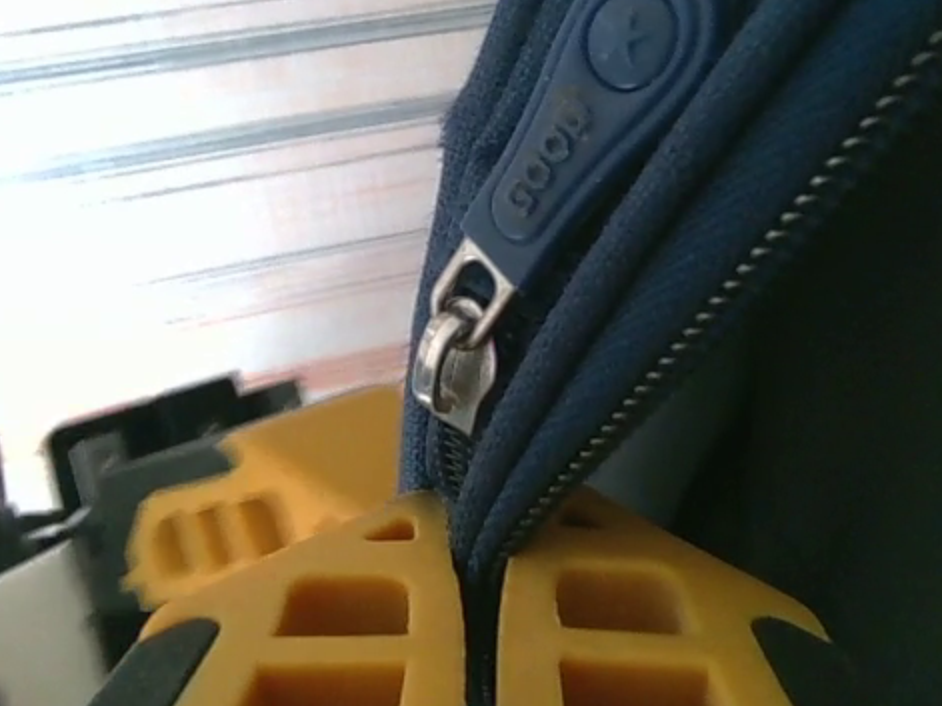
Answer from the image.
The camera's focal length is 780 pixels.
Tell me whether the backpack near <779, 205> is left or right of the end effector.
That's right.
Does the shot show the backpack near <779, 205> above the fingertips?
Yes.
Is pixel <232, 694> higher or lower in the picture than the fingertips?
In the picture, pixel <232, 694> appears lower than the fingertips.
